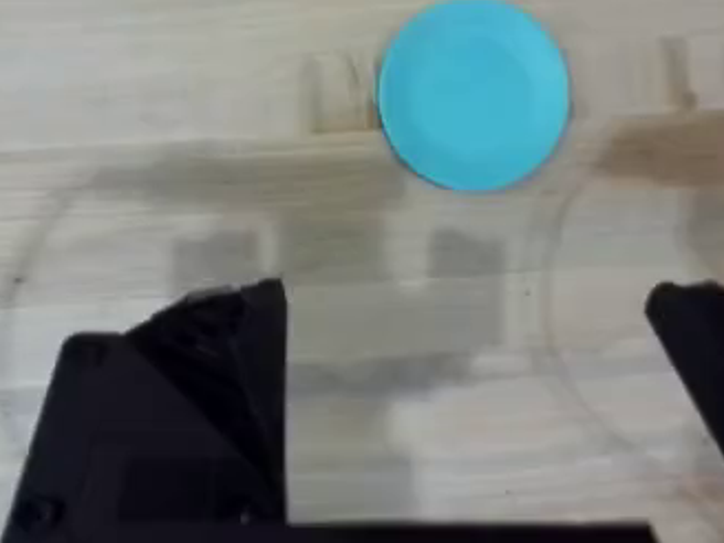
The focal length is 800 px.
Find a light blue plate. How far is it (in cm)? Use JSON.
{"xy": [473, 82], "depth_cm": 47.9}
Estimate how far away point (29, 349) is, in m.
0.470
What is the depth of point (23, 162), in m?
0.468
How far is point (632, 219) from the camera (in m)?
0.492
